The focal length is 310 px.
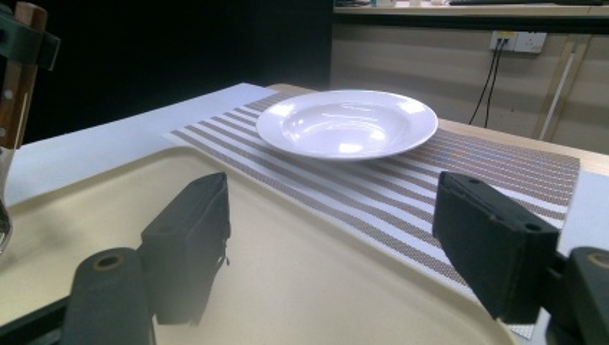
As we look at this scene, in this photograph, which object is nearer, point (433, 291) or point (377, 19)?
point (433, 291)

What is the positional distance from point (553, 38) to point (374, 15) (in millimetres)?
644

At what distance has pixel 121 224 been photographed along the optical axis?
272 millimetres

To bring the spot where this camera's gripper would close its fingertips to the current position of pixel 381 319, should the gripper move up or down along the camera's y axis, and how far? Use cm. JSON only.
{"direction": "down", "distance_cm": 7.9}

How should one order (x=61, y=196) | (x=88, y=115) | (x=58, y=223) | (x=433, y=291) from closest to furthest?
1. (x=433, y=291)
2. (x=58, y=223)
3. (x=61, y=196)
4. (x=88, y=115)

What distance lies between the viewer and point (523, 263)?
6.5 cm

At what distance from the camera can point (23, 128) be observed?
210 millimetres

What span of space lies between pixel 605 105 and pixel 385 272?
1375mm

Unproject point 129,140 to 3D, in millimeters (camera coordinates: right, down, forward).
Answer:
(-245, -45, 438)

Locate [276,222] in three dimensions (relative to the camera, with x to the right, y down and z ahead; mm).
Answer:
(-23, 42, 261)

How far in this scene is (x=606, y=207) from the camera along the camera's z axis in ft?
0.848

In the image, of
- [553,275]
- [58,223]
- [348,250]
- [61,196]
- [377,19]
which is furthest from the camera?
[377,19]

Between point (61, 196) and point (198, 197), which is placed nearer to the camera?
point (198, 197)

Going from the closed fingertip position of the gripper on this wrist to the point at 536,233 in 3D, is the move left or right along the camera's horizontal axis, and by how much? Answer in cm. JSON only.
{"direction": "right", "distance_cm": 3.9}

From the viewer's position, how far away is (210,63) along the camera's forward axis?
898 mm

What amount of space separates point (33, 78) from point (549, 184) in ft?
1.393

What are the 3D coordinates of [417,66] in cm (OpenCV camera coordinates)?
(52.2, -48.5, 143.5)

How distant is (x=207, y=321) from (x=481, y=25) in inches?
43.28

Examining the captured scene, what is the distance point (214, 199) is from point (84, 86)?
0.796m

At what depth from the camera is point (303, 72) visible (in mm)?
1237

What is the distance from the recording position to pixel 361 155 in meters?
0.287

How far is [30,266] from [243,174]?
0.180m

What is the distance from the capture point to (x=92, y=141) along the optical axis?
0.443m

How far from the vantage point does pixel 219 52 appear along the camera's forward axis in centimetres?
90.8

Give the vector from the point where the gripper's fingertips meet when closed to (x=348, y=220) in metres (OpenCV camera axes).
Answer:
(0.028, 0.034, 0.150)

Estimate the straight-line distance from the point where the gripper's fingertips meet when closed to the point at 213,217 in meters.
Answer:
0.046

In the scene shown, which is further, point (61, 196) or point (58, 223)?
point (61, 196)
